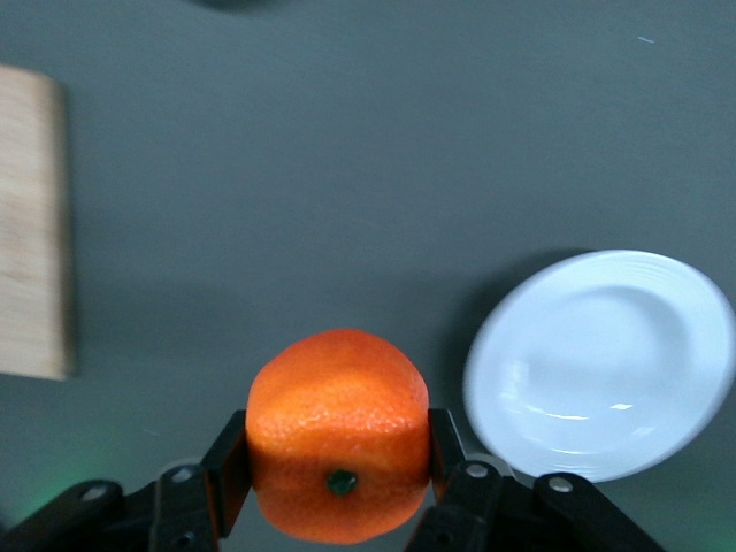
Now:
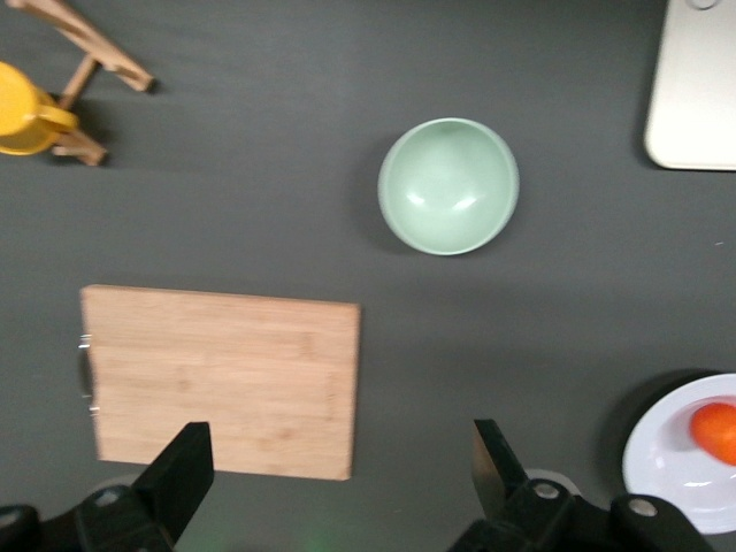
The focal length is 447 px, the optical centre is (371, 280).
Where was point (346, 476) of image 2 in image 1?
[56, 374]
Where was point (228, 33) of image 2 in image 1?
out of view
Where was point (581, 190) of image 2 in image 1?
out of view
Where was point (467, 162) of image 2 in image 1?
out of view
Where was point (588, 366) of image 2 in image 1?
[430, 229]
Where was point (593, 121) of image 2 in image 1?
out of view
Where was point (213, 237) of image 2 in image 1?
out of view
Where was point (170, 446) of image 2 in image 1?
on the gripper
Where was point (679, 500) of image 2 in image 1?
[539, 435]
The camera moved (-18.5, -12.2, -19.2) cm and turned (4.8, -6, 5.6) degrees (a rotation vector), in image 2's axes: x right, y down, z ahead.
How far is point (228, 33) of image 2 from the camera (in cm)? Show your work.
Match in image 1: out of view, so can't triangulate
Estimated depth ≈ 47.2 cm
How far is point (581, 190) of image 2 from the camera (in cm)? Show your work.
Match in image 1: out of view, so can't triangulate
Estimated depth ≈ 49.6 cm
